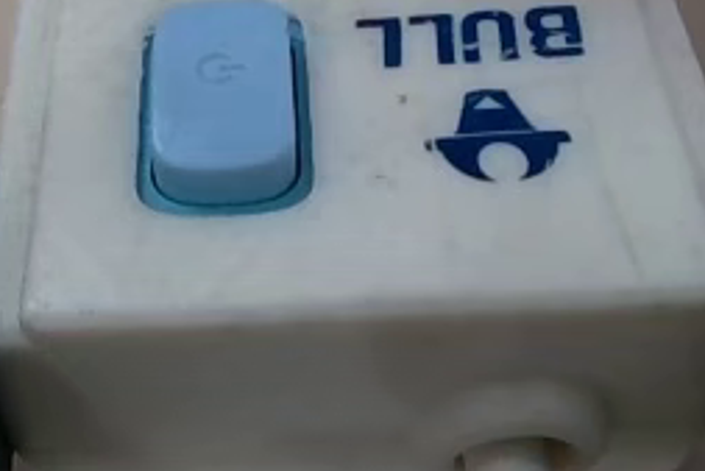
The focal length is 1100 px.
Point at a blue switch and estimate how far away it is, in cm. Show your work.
Position in the image: (224, 143)
Edges: (143, 103), (299, 103)
Size in the image = 299 - 143 = 156 px
Real size ≈ 1.1 cm
Depth = focal length × real size / size in the image = 1100 × 1.1 / 156 = 7.8 cm
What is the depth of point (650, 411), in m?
0.079
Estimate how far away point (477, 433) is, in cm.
7.9
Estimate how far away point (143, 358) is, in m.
0.072
